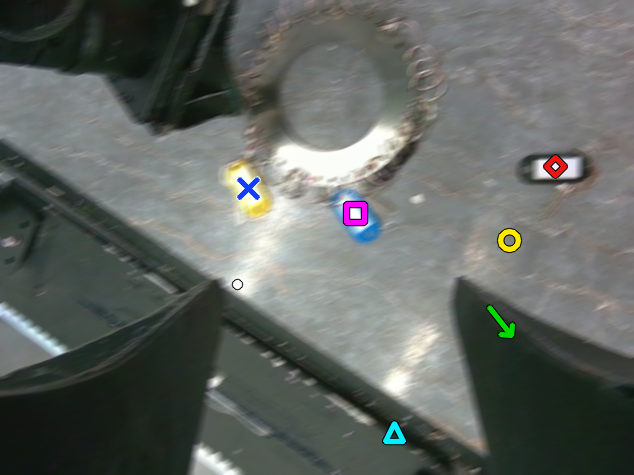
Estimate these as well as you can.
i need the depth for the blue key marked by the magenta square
about 34.8 cm

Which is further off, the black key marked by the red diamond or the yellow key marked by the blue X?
the yellow key

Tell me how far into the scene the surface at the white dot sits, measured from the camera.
about 38.6 cm

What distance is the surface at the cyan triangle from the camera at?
about 36.4 cm

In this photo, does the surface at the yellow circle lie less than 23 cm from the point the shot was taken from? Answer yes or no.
no

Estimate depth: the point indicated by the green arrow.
about 9.5 cm

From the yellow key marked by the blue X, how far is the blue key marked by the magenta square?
about 9.2 cm

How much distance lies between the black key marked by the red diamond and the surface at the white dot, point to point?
about 27.0 cm

